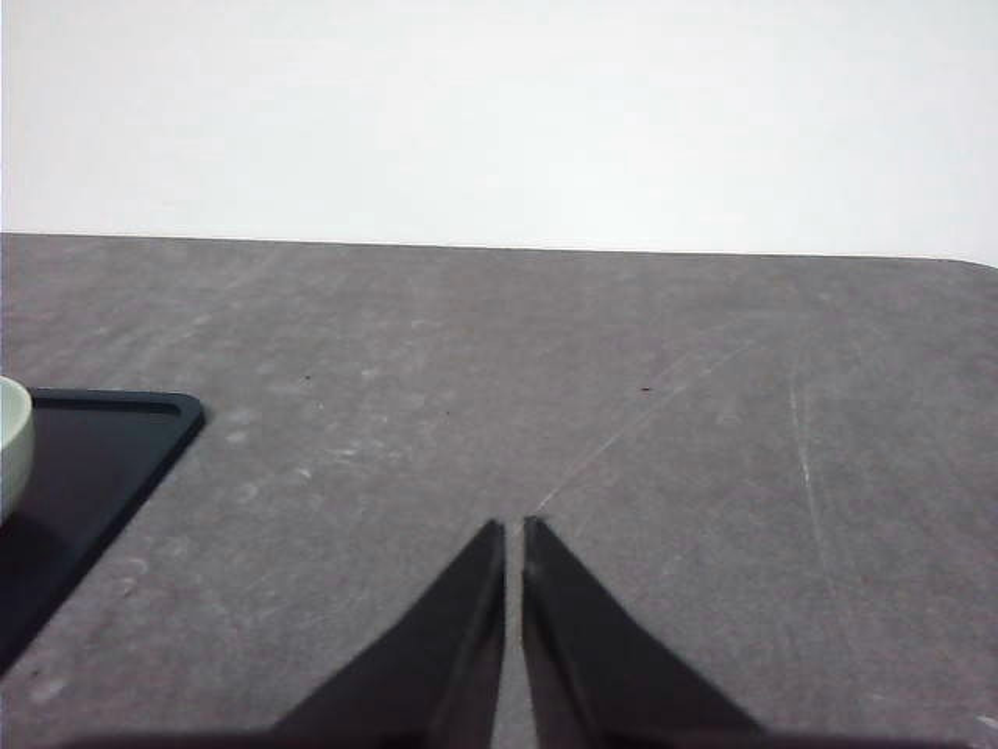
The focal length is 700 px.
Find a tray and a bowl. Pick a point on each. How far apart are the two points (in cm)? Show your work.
Tray: pixel (92, 451), depth ≈ 38.5 cm
Bowl: pixel (11, 436), depth ≈ 29.2 cm
Gap in the image plane ≈ 2.7 cm
Depth gap = 38.5 - 29.2 = 9.3 cm
Total distance = sqrt(gap in the image plane^2 + depth gap^2) = sqrt(2.7^2 + 9.3^2) = 9.7 cm
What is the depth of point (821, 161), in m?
0.672
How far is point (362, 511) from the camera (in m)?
0.351
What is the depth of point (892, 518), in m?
0.352
